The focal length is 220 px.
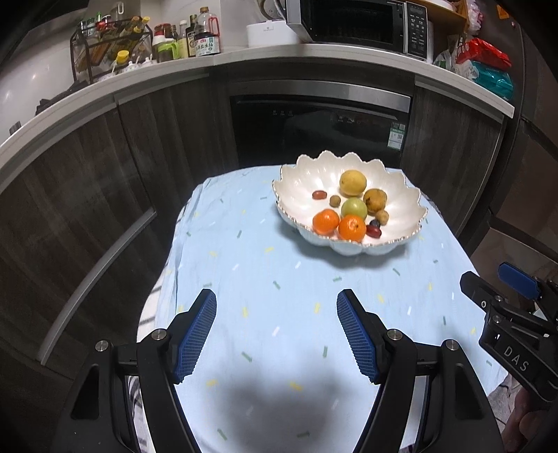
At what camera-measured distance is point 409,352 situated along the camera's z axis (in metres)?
0.061

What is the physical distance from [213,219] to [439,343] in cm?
43.8

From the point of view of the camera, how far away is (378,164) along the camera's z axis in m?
0.419

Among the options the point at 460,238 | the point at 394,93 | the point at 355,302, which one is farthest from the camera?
the point at 460,238

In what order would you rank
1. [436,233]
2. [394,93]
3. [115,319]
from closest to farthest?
[436,233] < [394,93] < [115,319]

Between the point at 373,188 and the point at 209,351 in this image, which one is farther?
the point at 373,188

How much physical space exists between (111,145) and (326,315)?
0.554m

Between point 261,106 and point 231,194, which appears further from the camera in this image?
point 261,106

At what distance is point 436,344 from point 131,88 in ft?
2.517

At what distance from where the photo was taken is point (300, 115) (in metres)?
0.587

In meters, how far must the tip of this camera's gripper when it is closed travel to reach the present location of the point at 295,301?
0.162

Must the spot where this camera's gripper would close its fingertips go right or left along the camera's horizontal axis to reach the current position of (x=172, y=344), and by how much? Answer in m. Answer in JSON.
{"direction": "left", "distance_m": 0.040}

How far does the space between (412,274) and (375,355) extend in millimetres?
293

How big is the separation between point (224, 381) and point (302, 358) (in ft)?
0.317

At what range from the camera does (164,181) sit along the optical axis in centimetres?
55.5

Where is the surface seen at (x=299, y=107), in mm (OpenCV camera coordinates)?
(71, -399, 569)

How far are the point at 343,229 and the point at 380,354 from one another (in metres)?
0.273

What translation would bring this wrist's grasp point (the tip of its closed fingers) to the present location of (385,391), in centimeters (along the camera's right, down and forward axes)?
(3.4, 1.2, -8.4)

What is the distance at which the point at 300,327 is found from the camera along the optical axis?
255 mm

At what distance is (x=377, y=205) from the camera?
36.2 centimetres

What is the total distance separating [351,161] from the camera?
0.445 m

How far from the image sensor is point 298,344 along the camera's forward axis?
238mm

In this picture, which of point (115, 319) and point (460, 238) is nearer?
point (115, 319)

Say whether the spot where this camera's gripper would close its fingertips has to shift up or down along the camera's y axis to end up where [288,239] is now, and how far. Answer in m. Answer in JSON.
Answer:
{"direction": "up", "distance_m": 0.032}

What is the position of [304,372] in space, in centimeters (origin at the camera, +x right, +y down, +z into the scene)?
(3.2, 15.6, 21.1)

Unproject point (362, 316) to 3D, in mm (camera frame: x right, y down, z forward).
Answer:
(40, 36, 88)

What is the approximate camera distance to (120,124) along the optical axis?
0.352 meters
